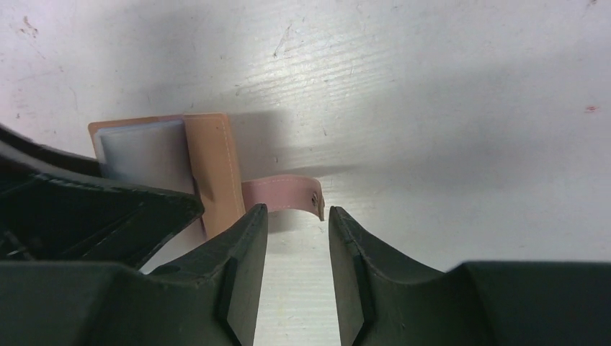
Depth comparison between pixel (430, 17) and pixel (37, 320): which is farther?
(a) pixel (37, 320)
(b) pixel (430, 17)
b
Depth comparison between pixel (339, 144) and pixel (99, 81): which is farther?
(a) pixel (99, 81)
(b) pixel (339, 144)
a
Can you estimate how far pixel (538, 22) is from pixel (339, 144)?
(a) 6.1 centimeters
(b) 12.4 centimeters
b
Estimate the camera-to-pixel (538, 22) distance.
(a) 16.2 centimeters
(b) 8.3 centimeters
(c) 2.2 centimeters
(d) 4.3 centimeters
a
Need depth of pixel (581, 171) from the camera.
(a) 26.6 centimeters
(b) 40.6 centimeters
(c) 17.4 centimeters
c
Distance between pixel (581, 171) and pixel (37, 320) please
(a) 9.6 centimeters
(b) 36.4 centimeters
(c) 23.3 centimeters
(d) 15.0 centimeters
c
